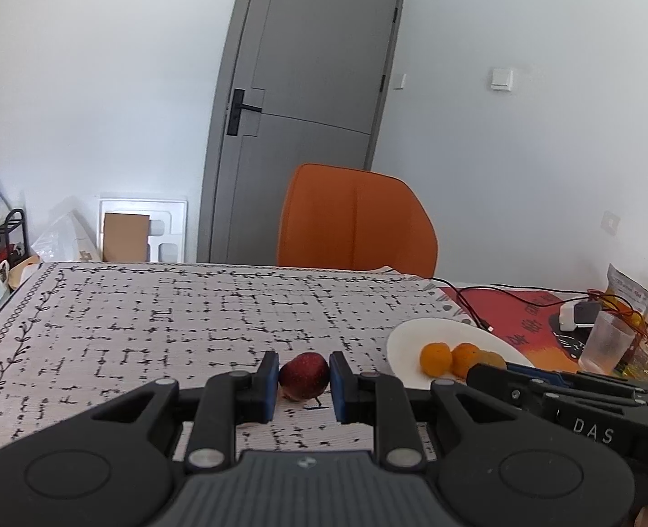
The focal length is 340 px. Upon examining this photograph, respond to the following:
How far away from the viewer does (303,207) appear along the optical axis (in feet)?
2.461

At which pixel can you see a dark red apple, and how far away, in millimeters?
(305, 374), 126 millimeters

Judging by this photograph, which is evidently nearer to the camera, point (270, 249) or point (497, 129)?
point (497, 129)

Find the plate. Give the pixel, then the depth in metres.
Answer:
[404,344], 0.363 metres

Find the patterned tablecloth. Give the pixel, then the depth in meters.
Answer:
(150, 320), 0.344 meters

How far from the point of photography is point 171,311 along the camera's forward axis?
37.0cm

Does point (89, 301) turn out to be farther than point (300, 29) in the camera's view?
No

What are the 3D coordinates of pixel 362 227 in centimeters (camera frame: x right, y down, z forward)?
(10.4, -9.7, 89.6)

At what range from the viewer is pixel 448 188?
1266 millimetres

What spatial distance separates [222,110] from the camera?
1.455 m

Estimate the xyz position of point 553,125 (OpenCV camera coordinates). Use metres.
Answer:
(0.706, -0.429, 0.794)

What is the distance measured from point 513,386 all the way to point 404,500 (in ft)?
0.445

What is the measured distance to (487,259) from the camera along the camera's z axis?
107.3cm

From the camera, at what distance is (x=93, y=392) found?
22.3 centimetres

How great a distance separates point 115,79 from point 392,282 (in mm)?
1560

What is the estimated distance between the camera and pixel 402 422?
0.073 metres

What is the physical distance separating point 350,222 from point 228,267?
43.7 centimetres

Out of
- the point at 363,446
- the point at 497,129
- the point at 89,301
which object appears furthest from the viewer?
the point at 497,129

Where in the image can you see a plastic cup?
(603, 344)

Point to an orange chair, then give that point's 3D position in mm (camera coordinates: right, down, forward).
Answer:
[355, 217], at (84, -123, 888)

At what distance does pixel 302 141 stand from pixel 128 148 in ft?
2.894

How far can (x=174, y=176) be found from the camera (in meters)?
1.505
